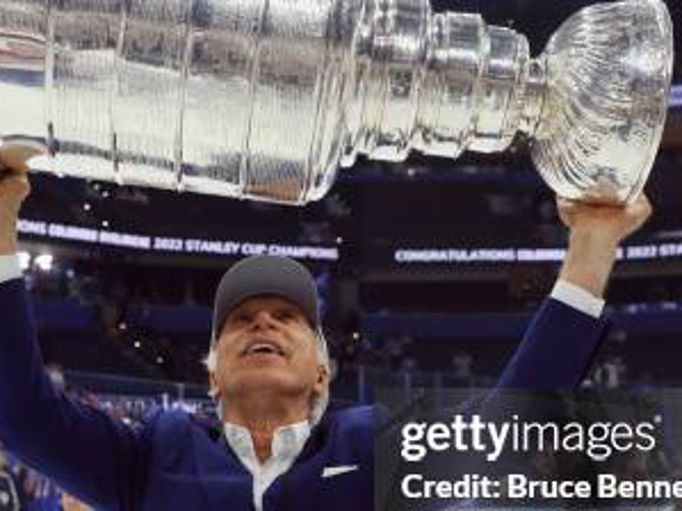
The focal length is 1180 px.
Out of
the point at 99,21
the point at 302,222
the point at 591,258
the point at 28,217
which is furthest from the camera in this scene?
the point at 302,222

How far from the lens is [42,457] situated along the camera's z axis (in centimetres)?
162

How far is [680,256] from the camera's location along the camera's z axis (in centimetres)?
3037

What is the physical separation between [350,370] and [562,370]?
24.5 metres

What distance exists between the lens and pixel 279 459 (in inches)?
66.9

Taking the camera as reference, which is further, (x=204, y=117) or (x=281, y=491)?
(x=281, y=491)

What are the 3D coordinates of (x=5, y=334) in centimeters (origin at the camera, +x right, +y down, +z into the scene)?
(-44, 10, 151)

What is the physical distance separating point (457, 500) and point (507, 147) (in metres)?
0.43

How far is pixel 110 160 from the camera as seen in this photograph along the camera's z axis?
1317 mm

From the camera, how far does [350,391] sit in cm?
2055

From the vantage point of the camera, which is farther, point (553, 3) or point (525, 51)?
point (553, 3)

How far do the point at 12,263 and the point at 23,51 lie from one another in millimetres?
363

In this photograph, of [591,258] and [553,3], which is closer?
[591,258]

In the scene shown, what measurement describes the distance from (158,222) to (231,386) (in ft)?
91.8

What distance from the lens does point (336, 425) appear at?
5.75ft

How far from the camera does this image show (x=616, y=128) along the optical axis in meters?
1.30

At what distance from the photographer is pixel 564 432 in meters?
1.38

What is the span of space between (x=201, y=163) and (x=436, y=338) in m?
30.1

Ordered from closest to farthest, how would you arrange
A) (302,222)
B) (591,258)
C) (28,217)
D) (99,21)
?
(99,21) → (591,258) → (28,217) → (302,222)

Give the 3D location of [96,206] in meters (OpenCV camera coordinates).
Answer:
(-6.03, -1.21, 28.92)

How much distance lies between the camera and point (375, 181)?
109 ft

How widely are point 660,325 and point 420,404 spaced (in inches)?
1204

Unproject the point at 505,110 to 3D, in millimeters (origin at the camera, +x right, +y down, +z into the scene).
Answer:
(185, -163, 1365)
